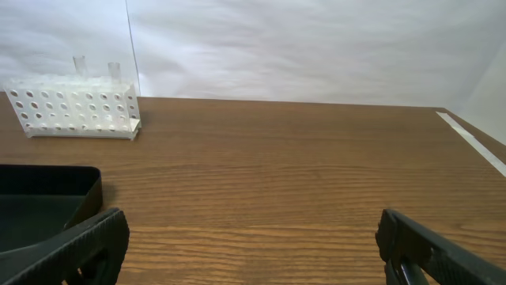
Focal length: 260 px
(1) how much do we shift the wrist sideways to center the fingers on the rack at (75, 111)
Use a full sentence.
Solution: The lateral shift required before the jaws line up with the rack at (75, 111) is 0.313 metres to the left.
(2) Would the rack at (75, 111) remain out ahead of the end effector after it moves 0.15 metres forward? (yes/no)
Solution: Yes.
